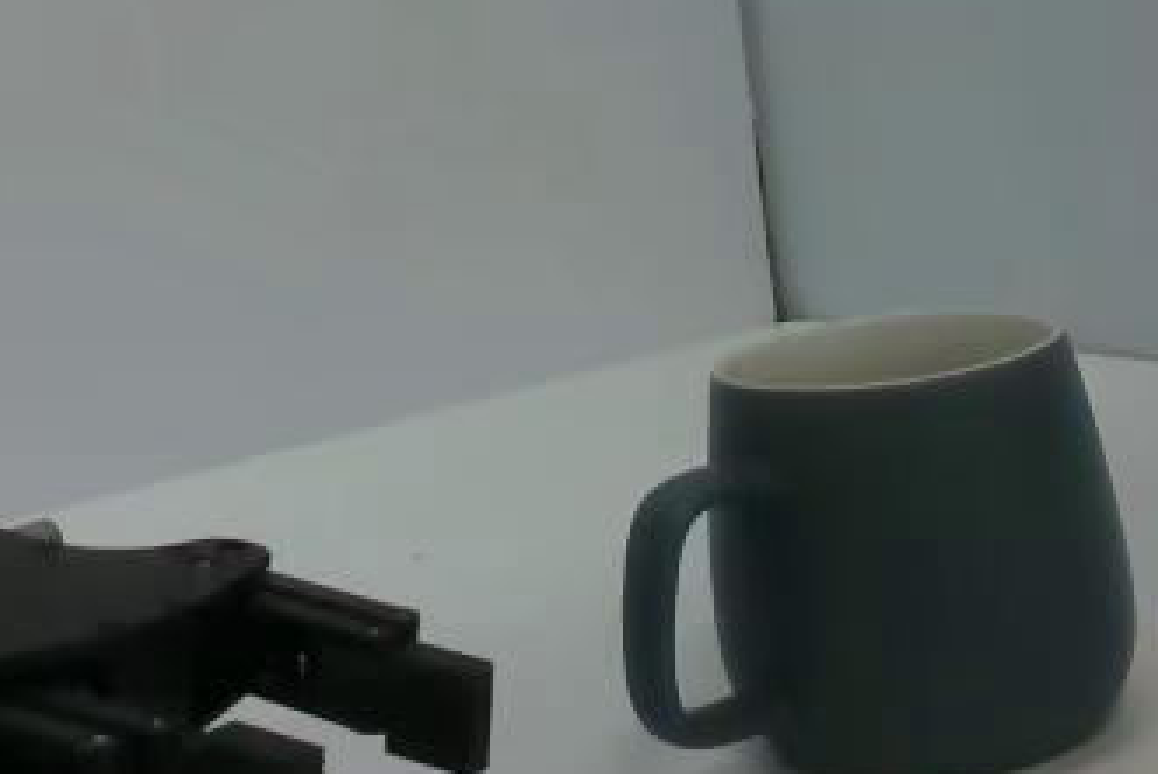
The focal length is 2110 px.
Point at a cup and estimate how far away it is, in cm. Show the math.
Position in the image: (907, 488)
Opposite edges: (627, 549), (1124, 549)
Span in the image = 1124 - 627 = 497 px
True span: about 11.1 cm
Distance from the camera = focal length * true span / span in the image = 2110 * 11.1 / 497 = 47.1 cm
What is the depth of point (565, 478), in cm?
78.0
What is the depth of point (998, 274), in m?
0.89
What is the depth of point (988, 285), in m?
0.89
